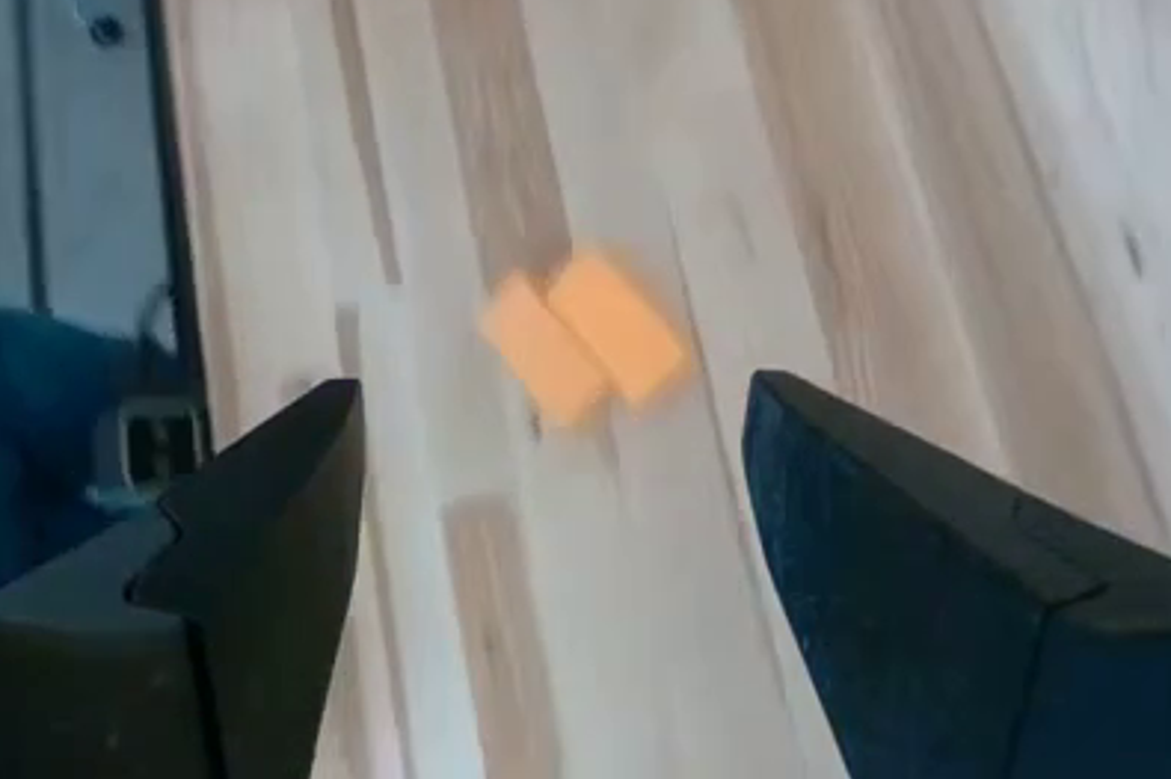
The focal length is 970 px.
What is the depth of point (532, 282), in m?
0.39
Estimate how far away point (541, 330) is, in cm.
38.2
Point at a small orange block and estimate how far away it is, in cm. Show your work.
Position in the image: (523, 327)
Opposite edges: (495, 297), (587, 413)
Size in the image = √((587 - 495)² + (413 - 297)²) = 148 px
Actual size ≈ 6.1 cm
Depth = focal length × actual size / size in the image = 970 × 6.1 / 148 = 40.0 cm
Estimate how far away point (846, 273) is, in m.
0.33
